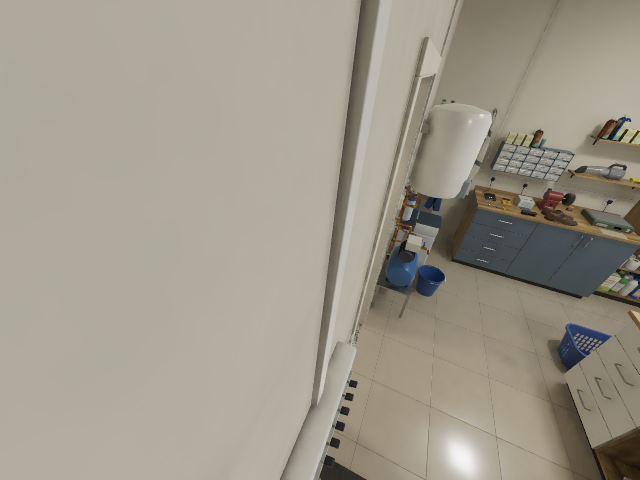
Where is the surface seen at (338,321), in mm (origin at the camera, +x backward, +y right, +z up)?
(-626, 46, -203)

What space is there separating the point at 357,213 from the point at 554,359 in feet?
10.008

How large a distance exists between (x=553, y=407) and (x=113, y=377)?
2.976 meters

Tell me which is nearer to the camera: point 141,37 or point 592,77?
point 141,37

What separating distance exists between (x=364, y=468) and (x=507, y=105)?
359.5cm

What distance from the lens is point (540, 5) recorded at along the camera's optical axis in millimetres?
2297

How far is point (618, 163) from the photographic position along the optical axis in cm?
262.5

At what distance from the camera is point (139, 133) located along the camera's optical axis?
0.072 m

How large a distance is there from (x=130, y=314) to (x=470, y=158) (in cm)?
206.8

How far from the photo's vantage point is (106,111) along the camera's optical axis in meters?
0.063

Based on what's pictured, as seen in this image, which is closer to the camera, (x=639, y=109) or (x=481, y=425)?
(x=481, y=425)

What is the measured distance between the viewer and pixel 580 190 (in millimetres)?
2849

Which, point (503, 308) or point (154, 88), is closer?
point (154, 88)

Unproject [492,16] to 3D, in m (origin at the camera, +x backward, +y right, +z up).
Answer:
(-2.448, 1.682, 2.179)

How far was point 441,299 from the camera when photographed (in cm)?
282.5

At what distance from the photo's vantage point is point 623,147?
255.1 cm

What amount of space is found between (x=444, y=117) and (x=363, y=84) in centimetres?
175.3

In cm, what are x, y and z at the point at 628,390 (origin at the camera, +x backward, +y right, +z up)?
(-158.0, 194.2, -94.7)

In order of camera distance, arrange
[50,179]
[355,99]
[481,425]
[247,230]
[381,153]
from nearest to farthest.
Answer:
[50,179], [247,230], [355,99], [381,153], [481,425]

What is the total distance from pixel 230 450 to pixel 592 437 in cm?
271.4

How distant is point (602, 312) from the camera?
284.7 cm

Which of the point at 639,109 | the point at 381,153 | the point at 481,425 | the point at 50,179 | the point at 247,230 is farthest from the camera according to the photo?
the point at 639,109

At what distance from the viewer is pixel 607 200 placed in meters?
2.806
